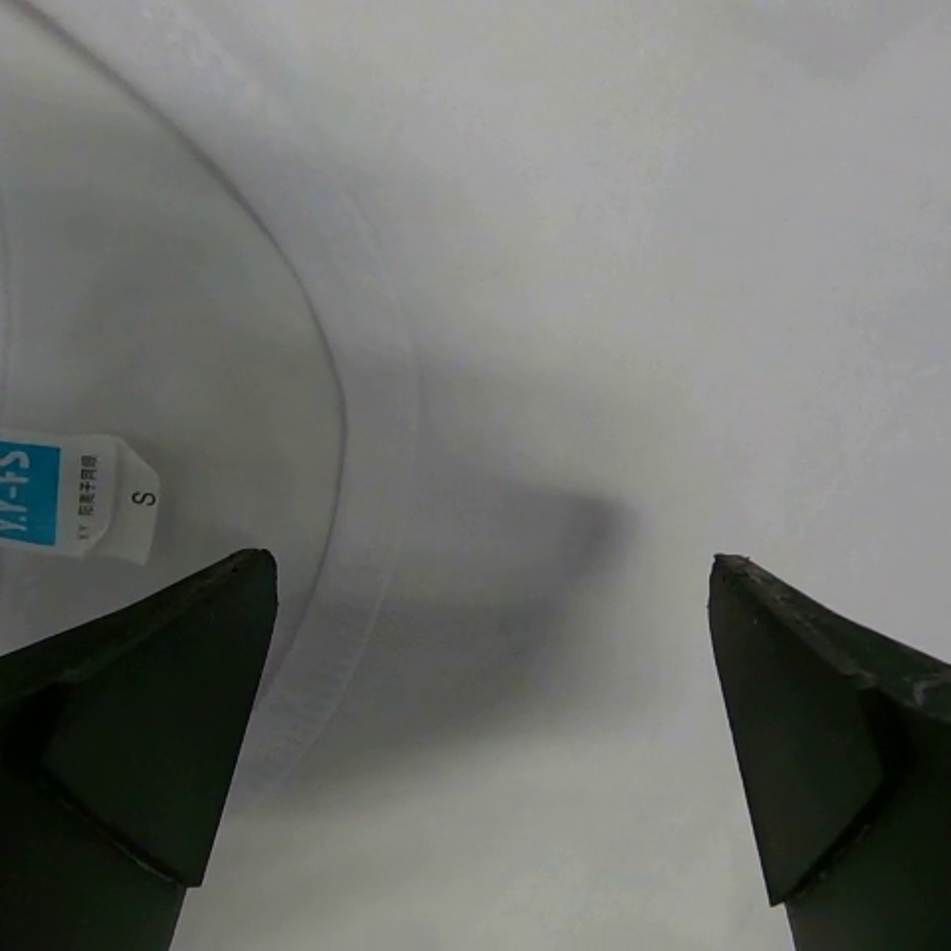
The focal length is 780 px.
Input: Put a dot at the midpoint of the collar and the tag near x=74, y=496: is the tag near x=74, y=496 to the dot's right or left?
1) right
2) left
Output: 2
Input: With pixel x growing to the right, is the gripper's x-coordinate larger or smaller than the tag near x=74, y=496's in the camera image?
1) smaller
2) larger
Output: 2
